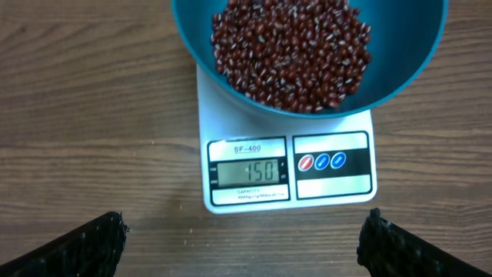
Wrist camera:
Straight-line range from the fingertips to the blue bowl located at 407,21: 179 mm.
Along where the gripper points, the separation between its tips and the display located at 250,172 is 109 mm.
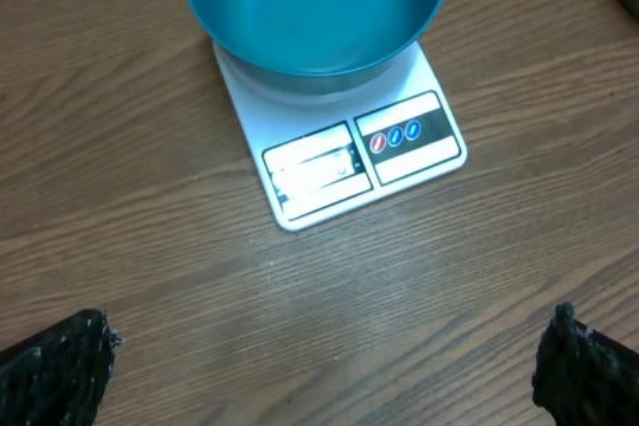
Straight-line range from the fingertips to the white scale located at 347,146: 246 mm.
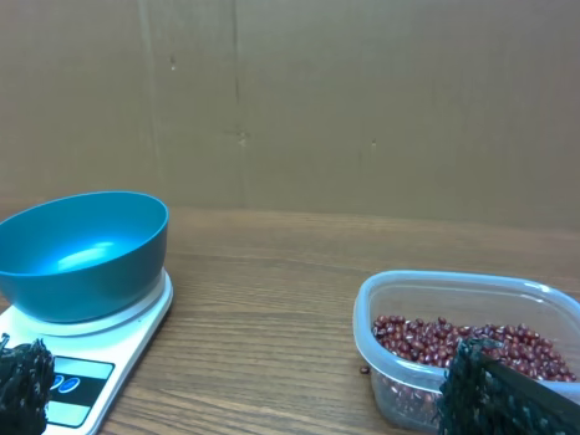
Straight-line range from the fingertips to the blue bowl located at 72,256: 395 mm.
